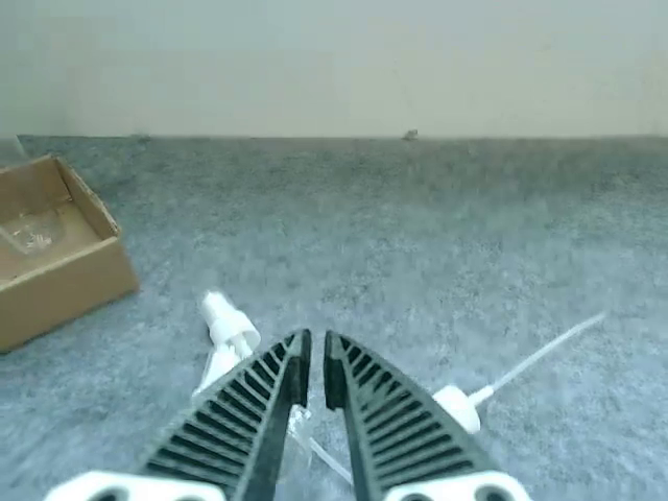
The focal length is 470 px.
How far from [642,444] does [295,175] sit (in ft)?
0.984

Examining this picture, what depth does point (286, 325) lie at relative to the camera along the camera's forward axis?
0.270 meters

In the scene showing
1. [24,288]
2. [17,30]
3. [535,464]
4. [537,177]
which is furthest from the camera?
[17,30]

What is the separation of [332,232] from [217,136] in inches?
7.90

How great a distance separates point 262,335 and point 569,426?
0.159 meters

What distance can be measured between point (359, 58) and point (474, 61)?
3.83 inches

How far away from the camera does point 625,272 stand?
0.290 metres

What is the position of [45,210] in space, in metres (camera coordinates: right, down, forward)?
(-0.208, -0.029, 0.328)

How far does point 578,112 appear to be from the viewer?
417 mm

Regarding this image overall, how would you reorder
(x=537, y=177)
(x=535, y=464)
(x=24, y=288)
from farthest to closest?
(x=537, y=177) → (x=24, y=288) → (x=535, y=464)

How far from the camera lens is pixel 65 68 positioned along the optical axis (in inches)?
17.32

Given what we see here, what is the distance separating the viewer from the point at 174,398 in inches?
9.27

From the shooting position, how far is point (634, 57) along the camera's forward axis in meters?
0.384

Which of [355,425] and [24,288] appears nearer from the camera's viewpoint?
[355,425]

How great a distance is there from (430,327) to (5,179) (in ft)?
0.916

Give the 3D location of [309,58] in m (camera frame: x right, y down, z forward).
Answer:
(-0.032, -0.168, 0.411)

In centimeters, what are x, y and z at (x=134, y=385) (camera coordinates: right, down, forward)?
(-10.9, 6.9, 24.2)

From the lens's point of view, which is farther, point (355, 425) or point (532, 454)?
point (532, 454)

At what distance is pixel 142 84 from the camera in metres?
0.442

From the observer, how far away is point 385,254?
316 millimetres

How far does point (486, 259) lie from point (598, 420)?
0.118 m

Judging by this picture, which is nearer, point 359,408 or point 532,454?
point 359,408

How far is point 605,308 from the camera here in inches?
10.56
